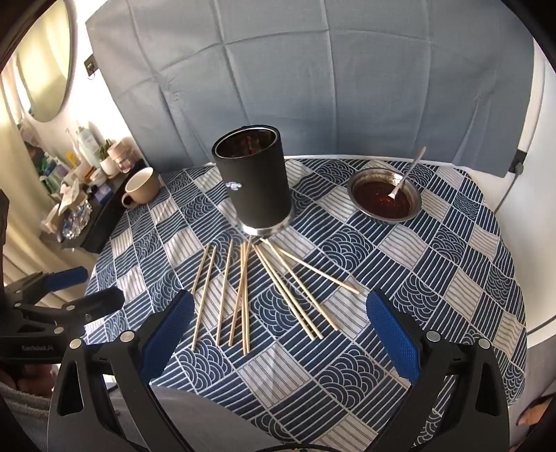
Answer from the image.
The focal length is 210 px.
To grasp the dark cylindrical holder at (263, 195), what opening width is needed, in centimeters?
About 9.6 cm

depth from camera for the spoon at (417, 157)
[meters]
About 0.362 m

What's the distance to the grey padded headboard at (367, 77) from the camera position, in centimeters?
About 31.3 cm

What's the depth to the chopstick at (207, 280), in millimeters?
About 341 mm

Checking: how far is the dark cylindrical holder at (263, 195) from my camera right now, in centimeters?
About 32.0 cm

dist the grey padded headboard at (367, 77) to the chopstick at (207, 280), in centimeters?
About 48.6 cm

